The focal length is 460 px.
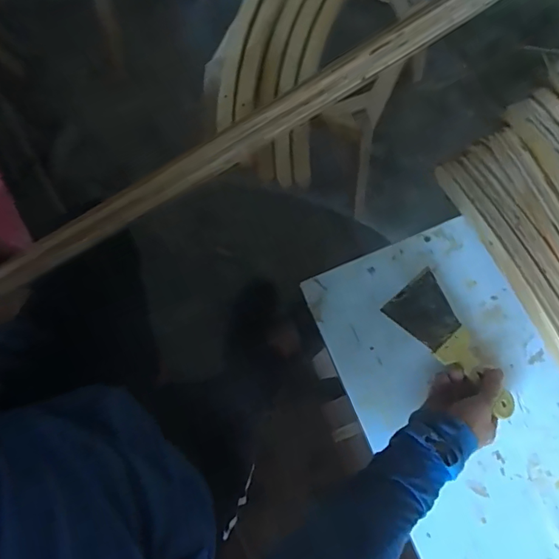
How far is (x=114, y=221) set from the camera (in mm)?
387

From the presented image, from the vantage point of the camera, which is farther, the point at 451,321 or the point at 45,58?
the point at 45,58

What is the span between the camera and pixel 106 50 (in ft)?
5.64

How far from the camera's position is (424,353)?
61.2 centimetres

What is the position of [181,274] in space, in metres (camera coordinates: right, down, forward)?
(-0.316, -0.015, 1.503)

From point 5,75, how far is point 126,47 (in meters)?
0.50

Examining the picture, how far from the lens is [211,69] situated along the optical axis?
121.8 cm

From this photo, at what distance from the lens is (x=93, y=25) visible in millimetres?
1657

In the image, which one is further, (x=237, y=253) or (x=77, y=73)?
(x=77, y=73)

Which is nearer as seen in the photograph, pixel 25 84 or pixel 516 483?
pixel 516 483

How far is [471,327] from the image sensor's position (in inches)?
25.15

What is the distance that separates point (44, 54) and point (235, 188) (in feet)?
2.75

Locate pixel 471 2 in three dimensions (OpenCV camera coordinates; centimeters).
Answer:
(15.5, -22.3, 37.4)

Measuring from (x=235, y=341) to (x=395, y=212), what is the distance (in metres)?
0.66

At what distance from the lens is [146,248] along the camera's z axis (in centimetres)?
146.8

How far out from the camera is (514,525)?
578 millimetres

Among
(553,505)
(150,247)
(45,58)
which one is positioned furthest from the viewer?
(45,58)

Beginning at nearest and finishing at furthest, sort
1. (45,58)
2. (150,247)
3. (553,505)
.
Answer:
(553,505) → (150,247) → (45,58)

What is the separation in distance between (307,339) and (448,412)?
28.05 inches

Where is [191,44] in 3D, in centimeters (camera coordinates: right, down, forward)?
(-34.2, -91.4, 180.6)

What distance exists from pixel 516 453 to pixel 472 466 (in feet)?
0.20

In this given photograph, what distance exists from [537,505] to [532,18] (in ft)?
6.15

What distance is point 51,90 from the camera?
1669 mm
